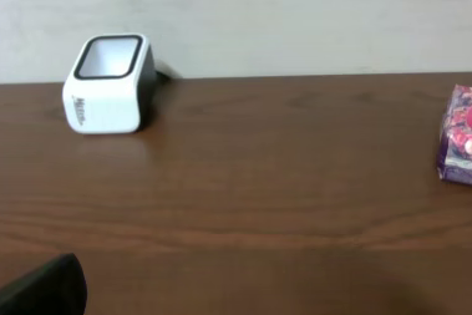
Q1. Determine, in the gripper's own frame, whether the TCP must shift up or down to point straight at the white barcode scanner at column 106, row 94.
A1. down

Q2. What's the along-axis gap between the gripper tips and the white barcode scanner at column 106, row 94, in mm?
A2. approximately 352 millimetres

